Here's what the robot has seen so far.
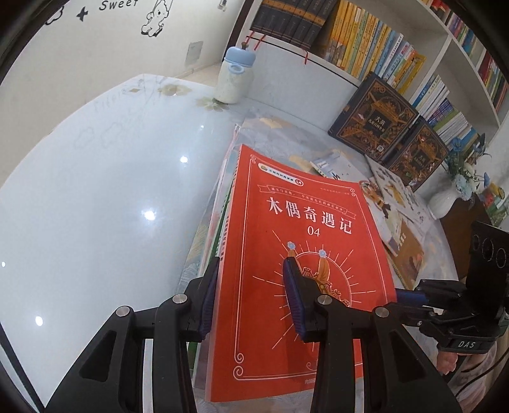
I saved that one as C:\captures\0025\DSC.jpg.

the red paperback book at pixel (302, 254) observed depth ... 15 centimetres
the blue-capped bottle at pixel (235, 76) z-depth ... 34 centimetres
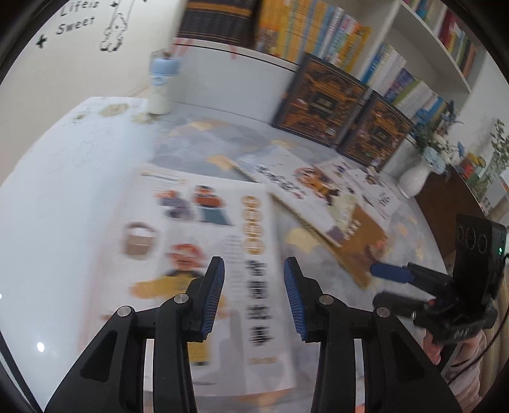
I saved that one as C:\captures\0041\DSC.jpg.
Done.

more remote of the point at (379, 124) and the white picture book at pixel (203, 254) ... The point at (379, 124)
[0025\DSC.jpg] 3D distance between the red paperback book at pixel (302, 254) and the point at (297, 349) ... 8 centimetres
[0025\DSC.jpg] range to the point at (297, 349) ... 10 centimetres
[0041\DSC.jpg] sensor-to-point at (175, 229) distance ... 17 centimetres
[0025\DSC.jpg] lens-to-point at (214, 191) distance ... 24 centimetres
